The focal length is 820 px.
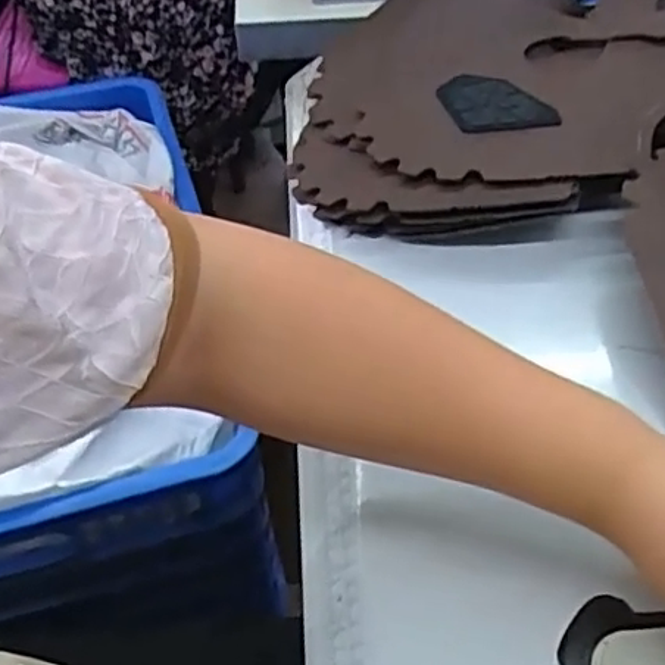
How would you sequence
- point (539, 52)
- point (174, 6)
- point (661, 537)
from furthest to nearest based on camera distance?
point (174, 6) > point (539, 52) > point (661, 537)

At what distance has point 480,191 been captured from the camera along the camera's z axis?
520 millimetres

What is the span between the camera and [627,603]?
0.380 meters

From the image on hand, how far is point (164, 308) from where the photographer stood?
30.0 cm

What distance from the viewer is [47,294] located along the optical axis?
0.274 m

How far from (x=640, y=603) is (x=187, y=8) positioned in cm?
93.9

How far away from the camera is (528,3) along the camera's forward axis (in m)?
0.607

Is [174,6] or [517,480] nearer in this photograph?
[517,480]

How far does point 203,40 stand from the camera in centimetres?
108.4

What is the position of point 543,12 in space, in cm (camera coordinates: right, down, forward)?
(15.6, -23.6, 60.4)

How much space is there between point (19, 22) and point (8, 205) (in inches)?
39.45

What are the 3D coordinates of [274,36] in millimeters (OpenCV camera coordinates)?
(-50, -255, 709)

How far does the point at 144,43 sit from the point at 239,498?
0.678 m

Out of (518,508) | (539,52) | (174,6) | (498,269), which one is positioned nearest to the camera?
(518,508)

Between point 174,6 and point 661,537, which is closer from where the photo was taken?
point 661,537

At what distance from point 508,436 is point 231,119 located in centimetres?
89.0

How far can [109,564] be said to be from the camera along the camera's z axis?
66.2cm

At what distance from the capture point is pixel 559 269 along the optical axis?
0.521 m

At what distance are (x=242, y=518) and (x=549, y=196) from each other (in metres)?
0.354

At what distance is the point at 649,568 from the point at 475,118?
0.326 metres

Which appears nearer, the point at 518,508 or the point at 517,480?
the point at 517,480

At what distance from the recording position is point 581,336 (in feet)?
1.595

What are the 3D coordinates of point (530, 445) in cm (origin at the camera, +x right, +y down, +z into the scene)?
(8.0, 4.6, 33.3)
